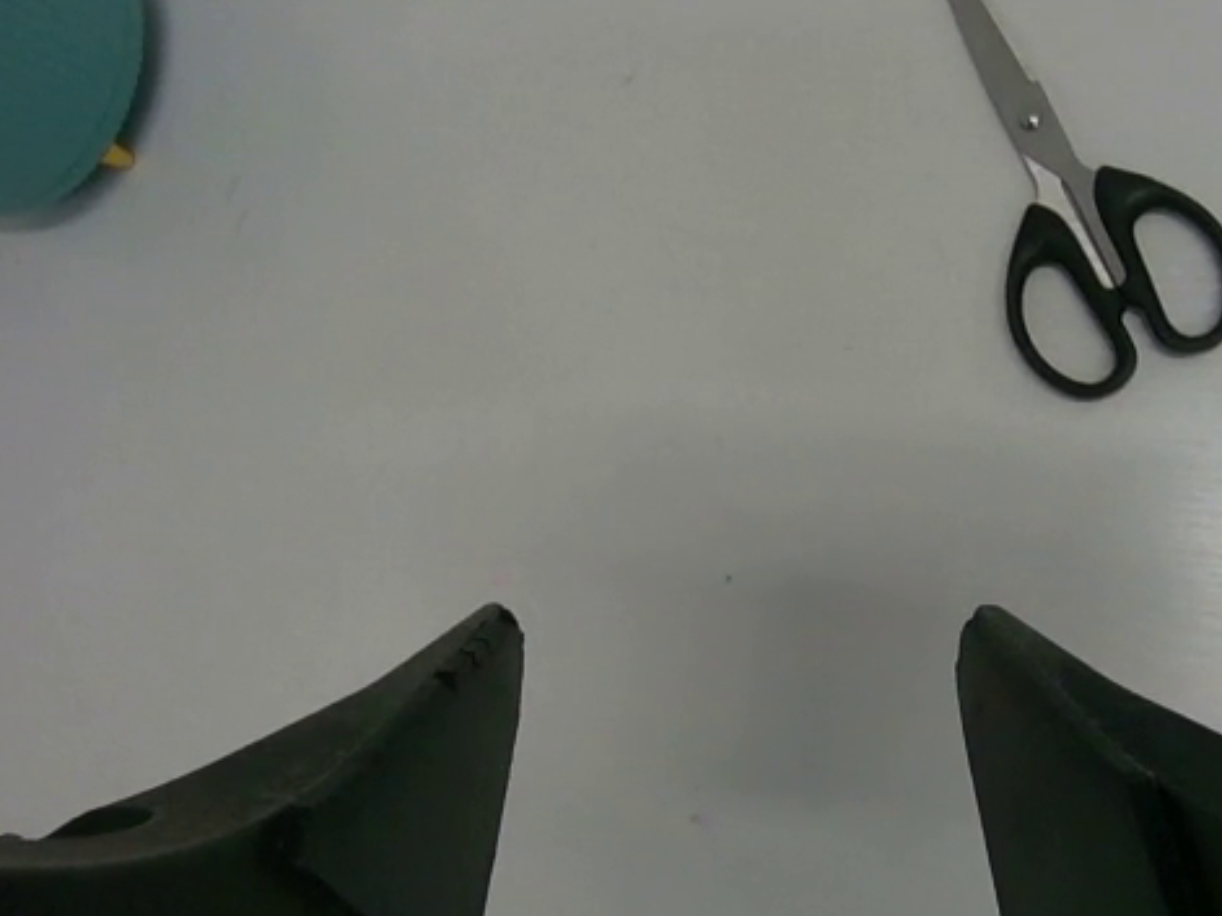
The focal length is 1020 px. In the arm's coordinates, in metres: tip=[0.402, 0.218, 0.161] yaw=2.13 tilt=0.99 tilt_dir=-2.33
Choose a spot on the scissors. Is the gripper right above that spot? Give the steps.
Scissors: pixel (1083, 219)
Going straight down, the gripper lands at: (946, 603)
Offset right in the picture ≈ 0.044 m
Offset up in the picture ≈ 0.110 m
Picture right, in the arm's axes = (cos(yaw), sin(yaw)) = (cos(2.13), sin(2.13)) = (-0.531, 0.848)
Picture up, in the arm's axes = (-sin(yaw), cos(yaw)) = (-0.848, -0.531)
Move = offset right × picture right + offset up × picture up = 0.044 × (-0.531, 0.848) + 0.110 × (-0.848, -0.531) = (-0.117, -0.021) m
Goal = tip + move = (0.402, 0.218) + (-0.117, -0.021) = (0.285, 0.197) m
Distance to move = √((-0.117)² + (-0.021)²) = 0.119 m
Lined up (within 0.02 m)? 0.119 ≥ 0.02, so no
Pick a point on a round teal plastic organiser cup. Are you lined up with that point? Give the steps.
Round teal plastic organiser cup: pixel (27, 11)
Going straight down, the gripper lands at: (946, 603)
Offset right in the picture ≈ -0.314 m
Offset up in the picture ≈ 0.214 m
Picture right, in the arm's axes = (cos(yaw), sin(yaw)) = (cos(2.13), sin(2.13)) = (-0.531, 0.848)
Picture up, in the arm's axes = (-sin(yaw), cos(yaw)) = (-0.848, -0.531)
Move = offset right × picture right + offset up × picture up = -0.314 × (-0.531, 0.848) + 0.214 × (-0.848, -0.531) = (-0.015, -0.380) m
Goal = tip + move = (0.402, 0.218) + (-0.015, -0.380) = (0.387, -0.162) m
Distance to move = √((-0.015)² + (-0.380)²) = 0.380 m
Lined up (within 0.02 m)? 0.380 ≥ 0.02, so no
